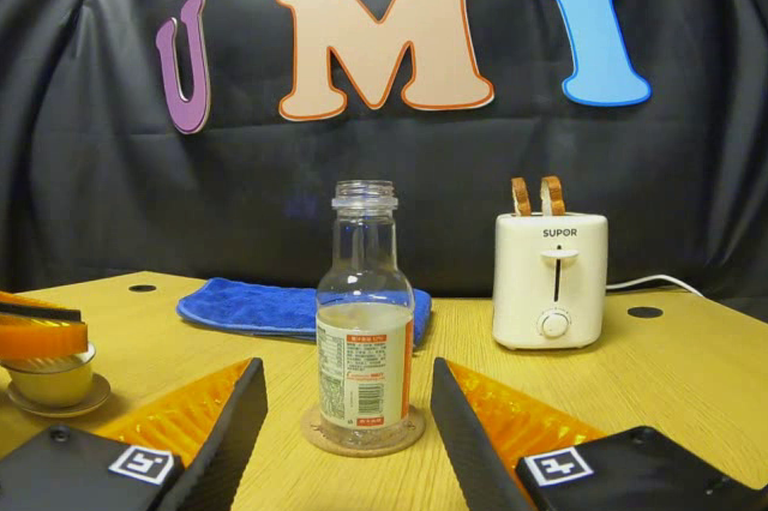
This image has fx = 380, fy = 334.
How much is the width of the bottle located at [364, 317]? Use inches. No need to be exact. approx. 2 in
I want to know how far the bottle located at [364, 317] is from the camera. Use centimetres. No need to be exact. approx. 20 cm
